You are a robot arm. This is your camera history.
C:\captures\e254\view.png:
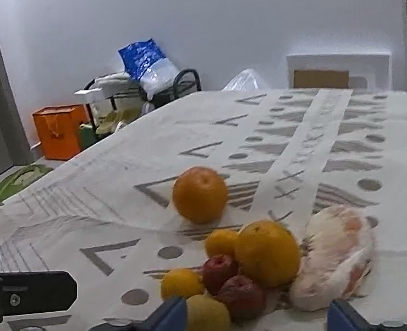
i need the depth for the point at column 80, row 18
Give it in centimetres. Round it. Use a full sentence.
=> From the viewpoint of this photo, the point at column 80, row 18 is 222 centimeters away.
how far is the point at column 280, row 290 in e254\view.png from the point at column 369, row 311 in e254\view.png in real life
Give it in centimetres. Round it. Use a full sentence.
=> A straight line from the point at column 369, row 311 in e254\view.png to the point at column 280, row 290 in e254\view.png would be 5 centimeters long.
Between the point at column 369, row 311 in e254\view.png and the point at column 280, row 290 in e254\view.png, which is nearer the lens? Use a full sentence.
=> Looking at the point at column 280, row 290 in e254\view.png and the point at column 369, row 311 in e254\view.png, what sits nearer the lens is the point at column 369, row 311 in e254\view.png.
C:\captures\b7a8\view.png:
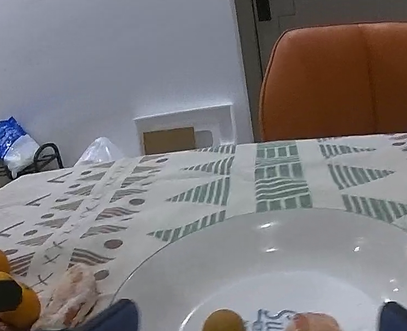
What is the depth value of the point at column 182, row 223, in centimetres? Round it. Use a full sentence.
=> The picture puts the point at column 182, row 223 at a depth of 40 centimeters.
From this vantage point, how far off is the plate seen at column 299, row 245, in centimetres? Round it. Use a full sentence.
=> From the lens, the plate seen at column 299, row 245 is about 29 centimeters away.
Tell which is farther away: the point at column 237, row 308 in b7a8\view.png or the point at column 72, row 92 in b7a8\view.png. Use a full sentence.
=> Of the pair the point at column 237, row 308 in b7a8\view.png and the point at column 72, row 92 in b7a8\view.png, the one farther out is the point at column 72, row 92 in b7a8\view.png.
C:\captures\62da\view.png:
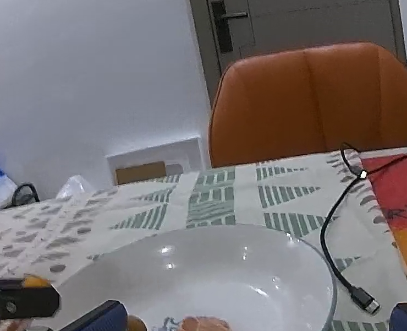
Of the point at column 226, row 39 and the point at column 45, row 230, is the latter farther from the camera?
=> No.
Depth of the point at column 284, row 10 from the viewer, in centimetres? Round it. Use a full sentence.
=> Along the camera's viewing axis, the point at column 284, row 10 is 165 centimeters out.
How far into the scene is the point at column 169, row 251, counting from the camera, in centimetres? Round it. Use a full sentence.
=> Along the camera's viewing axis, the point at column 169, row 251 is 33 centimeters out.
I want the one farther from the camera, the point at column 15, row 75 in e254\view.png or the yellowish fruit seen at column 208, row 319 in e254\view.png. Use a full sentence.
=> Of the point at column 15, row 75 in e254\view.png and the yellowish fruit seen at column 208, row 319 in e254\view.png, the one farther from the camera is the point at column 15, row 75 in e254\view.png.
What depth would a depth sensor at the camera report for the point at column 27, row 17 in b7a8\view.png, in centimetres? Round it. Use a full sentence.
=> The z-distance from the camera to the point at column 27, row 17 in b7a8\view.png is 184 centimeters.
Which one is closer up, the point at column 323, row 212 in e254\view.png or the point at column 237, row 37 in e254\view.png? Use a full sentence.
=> Between the point at column 323, row 212 in e254\view.png and the point at column 237, row 37 in e254\view.png, the lens is nearest to the point at column 323, row 212 in e254\view.png.
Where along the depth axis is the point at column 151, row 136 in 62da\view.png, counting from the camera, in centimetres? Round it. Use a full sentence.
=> The depth of the point at column 151, row 136 in 62da\view.png is 189 centimeters.
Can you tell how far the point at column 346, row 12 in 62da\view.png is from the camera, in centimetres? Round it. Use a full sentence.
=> The point at column 346, row 12 in 62da\view.png is at a depth of 160 centimeters.
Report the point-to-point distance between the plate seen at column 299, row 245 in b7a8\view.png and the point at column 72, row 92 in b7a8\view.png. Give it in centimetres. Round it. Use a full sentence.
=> Between the plate seen at column 299, row 245 in b7a8\view.png and the point at column 72, row 92 in b7a8\view.png, the distance is 183 centimeters.
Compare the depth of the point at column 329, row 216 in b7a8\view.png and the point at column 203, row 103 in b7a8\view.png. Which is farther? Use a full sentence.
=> Comparing the point at column 329, row 216 in b7a8\view.png with the point at column 203, row 103 in b7a8\view.png, the object at greater depth is the point at column 203, row 103 in b7a8\view.png.
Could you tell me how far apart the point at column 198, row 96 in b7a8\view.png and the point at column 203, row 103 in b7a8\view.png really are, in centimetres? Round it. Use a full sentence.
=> Measured point to point, the point at column 198, row 96 in b7a8\view.png and the point at column 203, row 103 in b7a8\view.png are 4 centimeters apart.
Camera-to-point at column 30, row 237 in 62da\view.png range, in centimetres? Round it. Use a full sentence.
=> The range from the camera to the point at column 30, row 237 in 62da\view.png is 53 centimeters.
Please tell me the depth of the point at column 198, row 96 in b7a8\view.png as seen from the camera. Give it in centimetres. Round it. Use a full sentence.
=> The range from the camera to the point at column 198, row 96 in b7a8\view.png is 182 centimeters.
